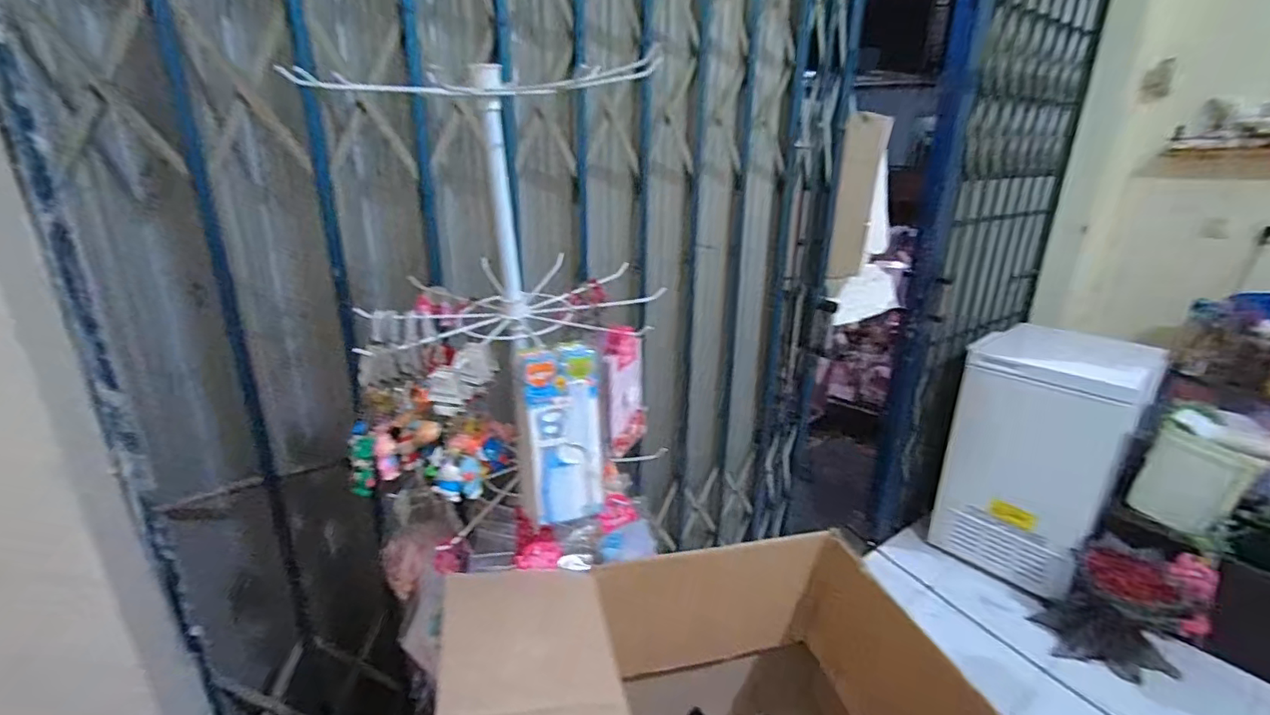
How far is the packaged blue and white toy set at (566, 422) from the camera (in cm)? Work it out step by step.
Edge pixels: (557, 344), (567, 522)
Physical size ≈ 19.6 cm
Size in pixels = √((567 - 557)² + (522 - 344)²) = 178 px
Focal length ≈ 550 px
Depth = focal length × physical size / size in pixels = 550 × 19.6 / 178 = 60.6 cm
